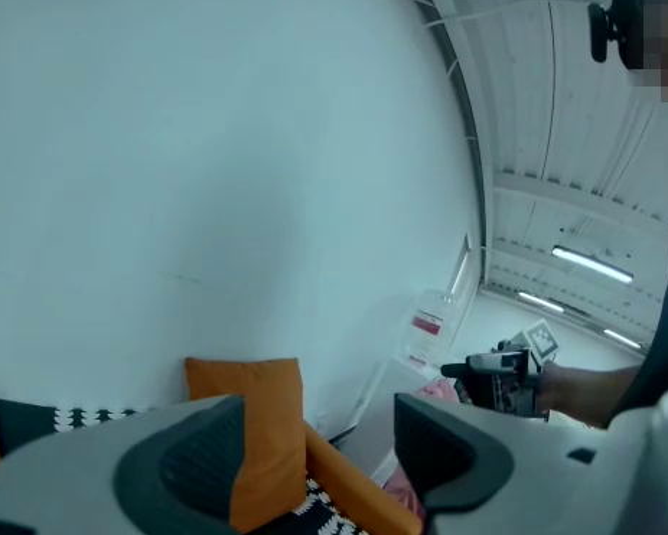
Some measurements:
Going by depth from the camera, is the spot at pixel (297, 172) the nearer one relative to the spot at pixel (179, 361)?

No.

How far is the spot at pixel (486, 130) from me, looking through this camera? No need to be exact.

Around 140 centimeters.

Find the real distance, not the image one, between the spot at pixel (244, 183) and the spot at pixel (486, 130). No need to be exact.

Around 190 centimeters.

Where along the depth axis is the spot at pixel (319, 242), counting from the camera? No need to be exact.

Around 69 centimeters.

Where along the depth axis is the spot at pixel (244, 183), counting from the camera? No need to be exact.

Around 47 centimeters.

